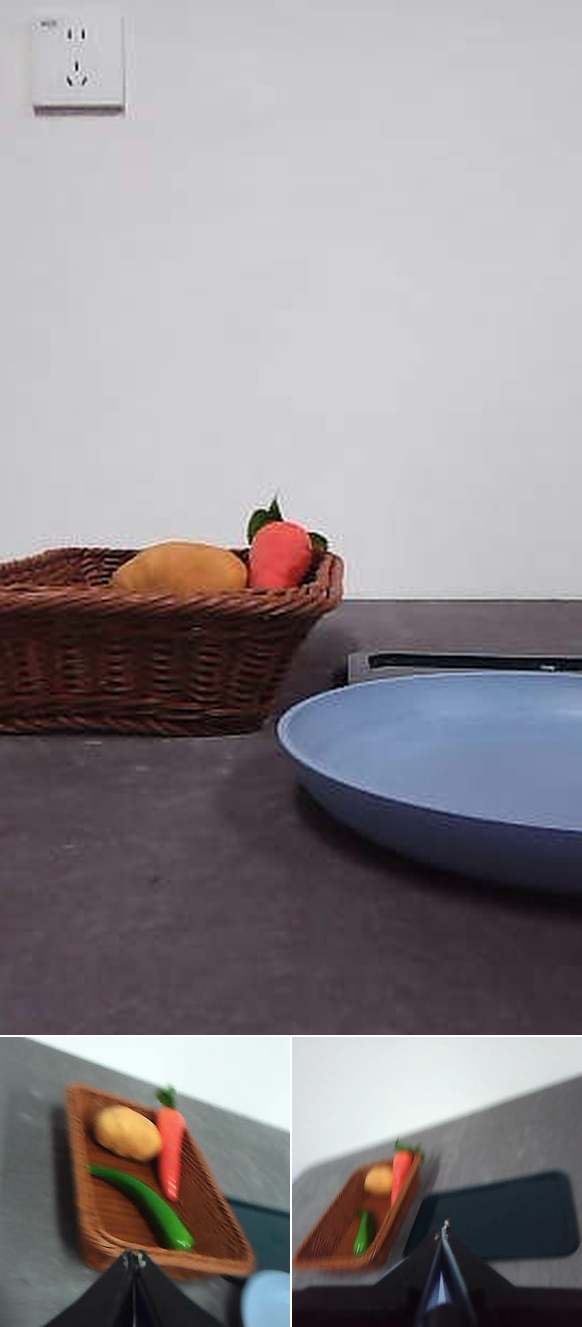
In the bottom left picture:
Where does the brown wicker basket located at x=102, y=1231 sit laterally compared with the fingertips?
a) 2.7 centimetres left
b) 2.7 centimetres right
a)
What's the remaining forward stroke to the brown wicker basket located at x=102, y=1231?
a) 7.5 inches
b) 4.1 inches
a)
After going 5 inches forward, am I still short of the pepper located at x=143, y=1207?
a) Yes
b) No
a)
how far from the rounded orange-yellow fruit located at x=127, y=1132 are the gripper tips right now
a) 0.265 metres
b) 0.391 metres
b)
